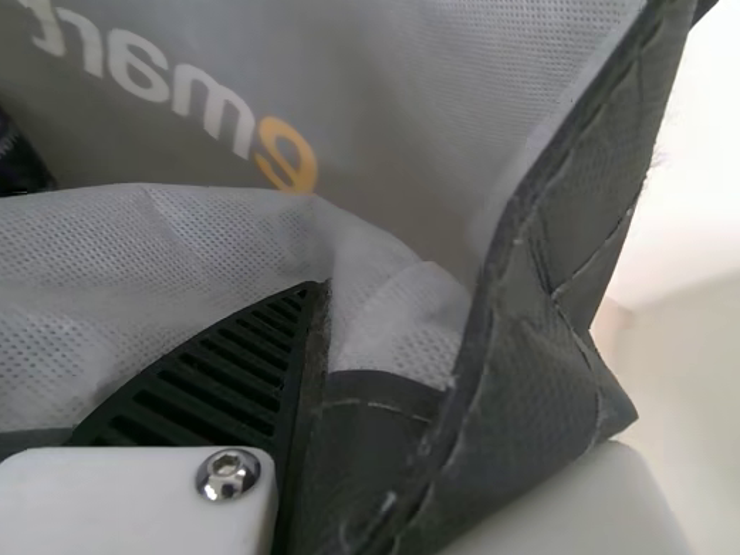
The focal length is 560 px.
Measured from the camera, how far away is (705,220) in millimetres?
407

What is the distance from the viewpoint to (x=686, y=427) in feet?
1.325

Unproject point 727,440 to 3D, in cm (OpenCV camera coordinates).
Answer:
(24.1, 11.0, 36.7)

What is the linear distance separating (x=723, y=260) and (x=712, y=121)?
0.505 feet

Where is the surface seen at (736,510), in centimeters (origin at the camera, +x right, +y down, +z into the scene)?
(22.9, 14.6, 34.1)

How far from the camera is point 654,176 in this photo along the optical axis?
0.387 m

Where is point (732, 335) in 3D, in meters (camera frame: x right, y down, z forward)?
(0.268, 0.043, 0.401)

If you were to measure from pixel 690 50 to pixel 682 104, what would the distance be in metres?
0.040

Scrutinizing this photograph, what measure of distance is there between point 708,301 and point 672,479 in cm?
14.4

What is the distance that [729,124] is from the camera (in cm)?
32.7

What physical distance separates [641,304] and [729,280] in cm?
9.5

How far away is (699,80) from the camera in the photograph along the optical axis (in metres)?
0.309

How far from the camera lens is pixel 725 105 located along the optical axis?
317 mm

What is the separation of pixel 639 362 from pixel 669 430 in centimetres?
7.6

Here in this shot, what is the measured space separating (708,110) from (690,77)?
28 mm

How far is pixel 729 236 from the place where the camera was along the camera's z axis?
412mm

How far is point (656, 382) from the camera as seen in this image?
0.450 metres

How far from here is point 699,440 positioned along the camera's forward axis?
1.275 feet
